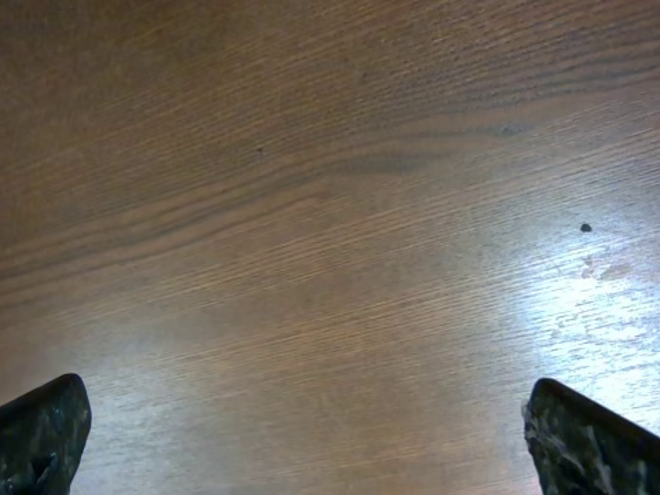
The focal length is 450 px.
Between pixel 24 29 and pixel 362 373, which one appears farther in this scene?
pixel 362 373

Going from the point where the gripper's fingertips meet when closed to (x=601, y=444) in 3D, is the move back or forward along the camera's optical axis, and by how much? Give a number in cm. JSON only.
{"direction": "back", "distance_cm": 2.0}

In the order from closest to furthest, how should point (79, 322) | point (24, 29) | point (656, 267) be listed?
point (24, 29) < point (656, 267) < point (79, 322)

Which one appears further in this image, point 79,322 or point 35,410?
point 79,322

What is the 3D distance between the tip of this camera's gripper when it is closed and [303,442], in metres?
0.22

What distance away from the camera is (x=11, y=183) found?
9.37 inches

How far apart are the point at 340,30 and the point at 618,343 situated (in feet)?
0.73

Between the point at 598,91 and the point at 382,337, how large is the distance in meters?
0.16

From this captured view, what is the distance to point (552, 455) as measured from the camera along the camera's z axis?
88 mm

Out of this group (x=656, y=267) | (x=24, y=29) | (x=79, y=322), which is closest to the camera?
(x=24, y=29)

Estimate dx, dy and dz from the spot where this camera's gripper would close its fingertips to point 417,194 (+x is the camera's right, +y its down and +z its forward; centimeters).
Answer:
(4.9, -6.1, 13.5)

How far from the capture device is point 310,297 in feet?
0.83

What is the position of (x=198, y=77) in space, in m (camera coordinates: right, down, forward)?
(-0.064, -0.083, 0.213)

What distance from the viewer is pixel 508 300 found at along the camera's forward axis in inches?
9.79

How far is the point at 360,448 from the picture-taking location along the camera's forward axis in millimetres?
293

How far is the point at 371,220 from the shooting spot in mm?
236

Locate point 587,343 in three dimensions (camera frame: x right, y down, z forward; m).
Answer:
(0.144, 0.053, 0.256)

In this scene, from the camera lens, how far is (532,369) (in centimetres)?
26.4

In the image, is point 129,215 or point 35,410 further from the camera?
point 129,215

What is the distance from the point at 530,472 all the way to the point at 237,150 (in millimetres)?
271

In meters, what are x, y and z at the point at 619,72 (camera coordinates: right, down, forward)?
(0.130, -0.079, 0.205)

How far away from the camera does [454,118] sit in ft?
0.71

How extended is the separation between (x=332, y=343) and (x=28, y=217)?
190 mm

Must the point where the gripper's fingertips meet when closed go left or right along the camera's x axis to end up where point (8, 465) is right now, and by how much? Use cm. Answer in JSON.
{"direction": "left", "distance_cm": 4.6}

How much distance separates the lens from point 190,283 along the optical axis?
0.837ft

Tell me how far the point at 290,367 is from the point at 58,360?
0.15 metres

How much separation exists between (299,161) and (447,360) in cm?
14.4
